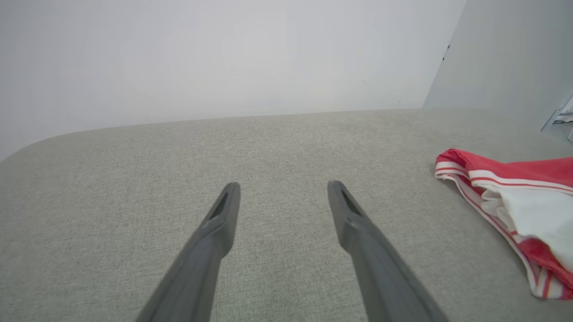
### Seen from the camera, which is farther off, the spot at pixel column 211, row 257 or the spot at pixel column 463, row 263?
The spot at pixel column 463, row 263.

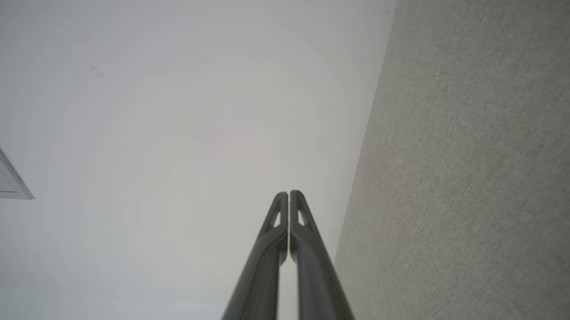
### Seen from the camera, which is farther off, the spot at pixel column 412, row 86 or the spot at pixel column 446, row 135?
The spot at pixel column 412, row 86.

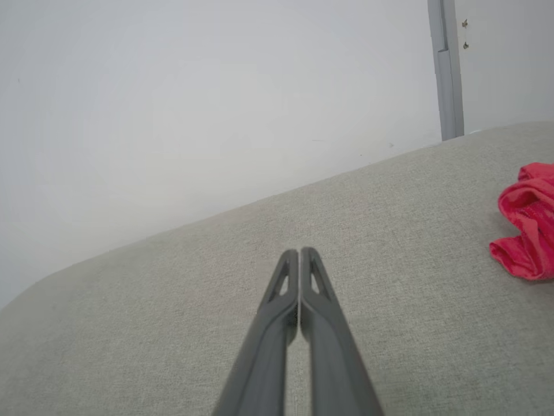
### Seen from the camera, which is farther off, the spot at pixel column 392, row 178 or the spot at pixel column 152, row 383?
The spot at pixel column 392, row 178.

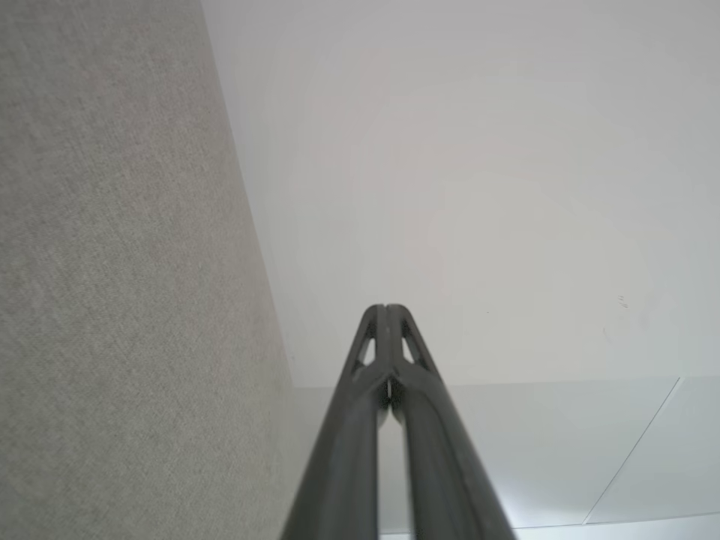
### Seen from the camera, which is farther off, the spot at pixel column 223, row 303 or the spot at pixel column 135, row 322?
The spot at pixel column 223, row 303.

